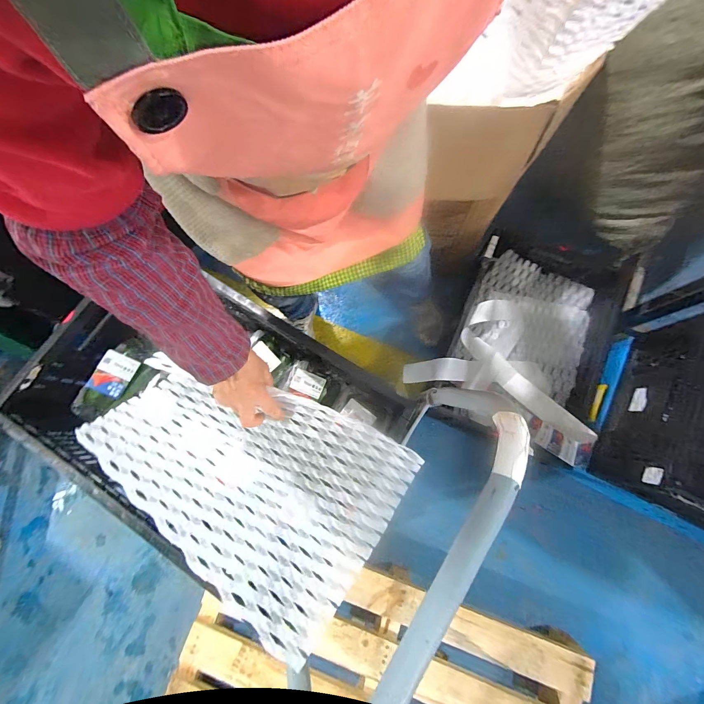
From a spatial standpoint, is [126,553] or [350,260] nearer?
[350,260]

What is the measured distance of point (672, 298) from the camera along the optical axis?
0.829m

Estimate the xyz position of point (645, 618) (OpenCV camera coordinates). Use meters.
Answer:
(0.835, 0.759, 0.941)

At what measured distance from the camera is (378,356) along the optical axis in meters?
1.132

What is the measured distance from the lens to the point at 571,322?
1.002 m

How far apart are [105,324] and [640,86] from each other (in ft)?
4.143

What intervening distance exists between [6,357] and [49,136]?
1.334 m

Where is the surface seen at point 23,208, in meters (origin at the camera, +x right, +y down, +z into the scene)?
(-0.244, -0.107, 0.245)

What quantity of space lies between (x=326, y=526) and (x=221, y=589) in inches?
6.02

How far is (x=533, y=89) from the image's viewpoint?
2.160ft

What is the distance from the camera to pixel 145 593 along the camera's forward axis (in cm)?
100.7

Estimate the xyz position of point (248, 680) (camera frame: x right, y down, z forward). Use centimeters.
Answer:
(-26.9, 85.5, 86.2)

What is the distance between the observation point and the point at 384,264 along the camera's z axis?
0.731 metres

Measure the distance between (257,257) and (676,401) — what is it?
2.981ft

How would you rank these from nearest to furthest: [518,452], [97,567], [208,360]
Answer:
[518,452]
[208,360]
[97,567]

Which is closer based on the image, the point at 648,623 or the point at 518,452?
the point at 518,452

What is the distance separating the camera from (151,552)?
3.387 ft

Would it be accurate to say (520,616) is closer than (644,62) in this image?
No

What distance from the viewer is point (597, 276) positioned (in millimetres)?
1020

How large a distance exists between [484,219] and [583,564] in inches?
41.42

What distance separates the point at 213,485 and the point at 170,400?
0.635 ft

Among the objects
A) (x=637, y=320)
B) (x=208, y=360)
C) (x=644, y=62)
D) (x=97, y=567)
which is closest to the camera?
(x=208, y=360)

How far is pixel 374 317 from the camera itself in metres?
1.165
